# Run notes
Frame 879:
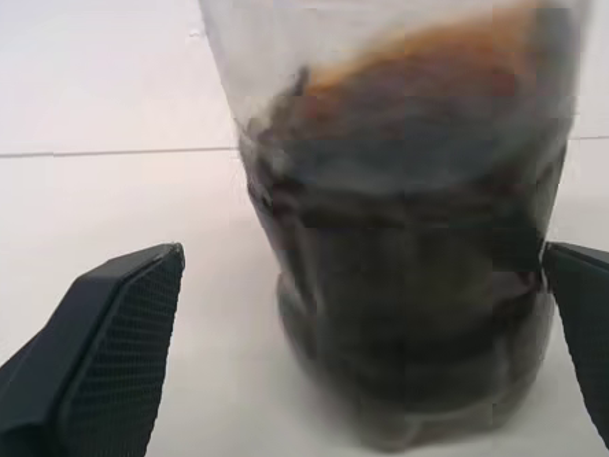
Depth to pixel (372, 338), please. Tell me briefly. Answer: Estimated at 0.097 m.
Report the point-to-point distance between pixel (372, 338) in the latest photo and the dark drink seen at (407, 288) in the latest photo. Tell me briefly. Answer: It comes to 0.012 m.
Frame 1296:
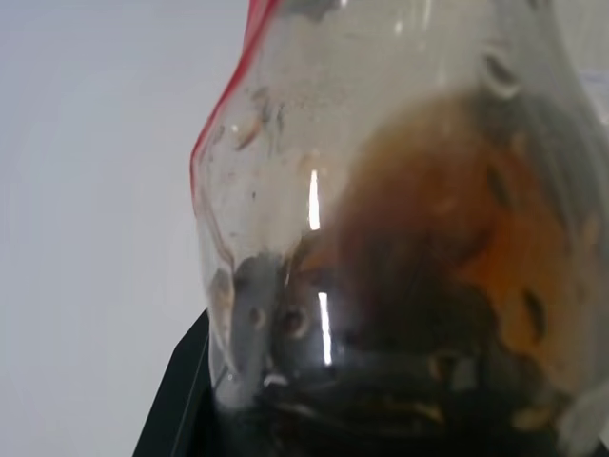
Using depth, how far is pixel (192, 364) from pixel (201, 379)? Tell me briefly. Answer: My estimate is 0.003 m.
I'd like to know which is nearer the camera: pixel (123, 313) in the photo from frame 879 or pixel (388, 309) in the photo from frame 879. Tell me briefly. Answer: Pixel (123, 313) in the photo from frame 879, it seems.
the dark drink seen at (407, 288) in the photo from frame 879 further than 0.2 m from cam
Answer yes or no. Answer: No
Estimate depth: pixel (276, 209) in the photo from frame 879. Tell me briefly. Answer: Roughly 0.093 m.
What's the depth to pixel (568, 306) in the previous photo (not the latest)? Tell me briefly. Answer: The camera is 0.090 m from pixel (568, 306) in the previous photo (not the latest).
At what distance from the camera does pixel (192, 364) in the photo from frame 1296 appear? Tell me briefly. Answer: 0.068 m.
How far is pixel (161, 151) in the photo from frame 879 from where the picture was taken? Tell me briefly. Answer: 0.222 m from the camera.
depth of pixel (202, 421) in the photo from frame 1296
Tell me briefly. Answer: 0.062 m from the camera.
